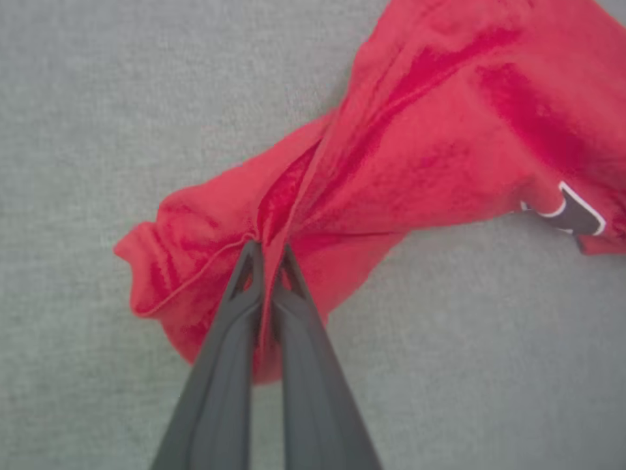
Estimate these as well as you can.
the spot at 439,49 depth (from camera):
7 in
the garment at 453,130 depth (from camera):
6 in
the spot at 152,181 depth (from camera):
6 in
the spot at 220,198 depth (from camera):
5 in
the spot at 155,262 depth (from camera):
5 in
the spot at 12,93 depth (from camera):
6 in
